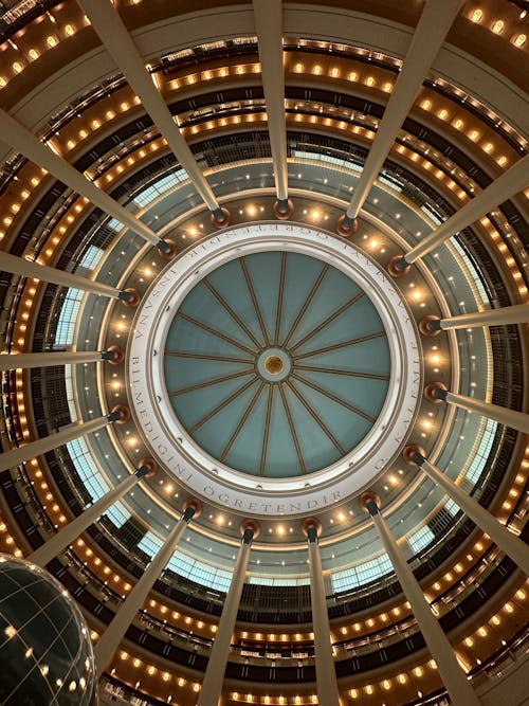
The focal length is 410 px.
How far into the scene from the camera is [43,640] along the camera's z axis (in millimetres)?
6125

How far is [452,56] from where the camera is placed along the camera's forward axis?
12.3m

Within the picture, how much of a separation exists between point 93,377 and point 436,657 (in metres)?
20.7

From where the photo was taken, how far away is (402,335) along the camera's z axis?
24812mm

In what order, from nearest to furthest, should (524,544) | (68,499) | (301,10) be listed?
(301,10)
(524,544)
(68,499)

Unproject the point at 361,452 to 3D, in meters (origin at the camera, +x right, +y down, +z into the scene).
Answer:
(6.27, 6.44, 26.86)

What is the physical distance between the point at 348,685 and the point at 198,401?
57.6 ft

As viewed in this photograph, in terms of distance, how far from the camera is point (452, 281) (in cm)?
2094

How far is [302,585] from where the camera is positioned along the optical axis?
24062 millimetres

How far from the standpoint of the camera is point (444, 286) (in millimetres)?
21469

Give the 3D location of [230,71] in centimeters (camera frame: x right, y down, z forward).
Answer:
(-133, -1090, 1606)

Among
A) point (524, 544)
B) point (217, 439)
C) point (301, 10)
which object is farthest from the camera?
point (217, 439)

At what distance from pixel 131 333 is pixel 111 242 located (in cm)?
530

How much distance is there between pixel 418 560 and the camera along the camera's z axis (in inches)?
855

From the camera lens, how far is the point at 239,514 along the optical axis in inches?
995

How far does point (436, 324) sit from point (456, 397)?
3.95 m

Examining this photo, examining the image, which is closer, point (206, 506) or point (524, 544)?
point (524, 544)

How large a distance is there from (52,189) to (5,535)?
1640cm

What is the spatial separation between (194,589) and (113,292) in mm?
16980

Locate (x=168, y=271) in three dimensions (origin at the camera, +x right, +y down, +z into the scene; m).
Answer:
(-5.60, -4.77, 24.27)

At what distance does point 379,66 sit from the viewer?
46.1 feet

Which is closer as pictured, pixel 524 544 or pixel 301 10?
pixel 301 10

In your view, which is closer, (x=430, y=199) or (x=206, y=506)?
(x=430, y=199)
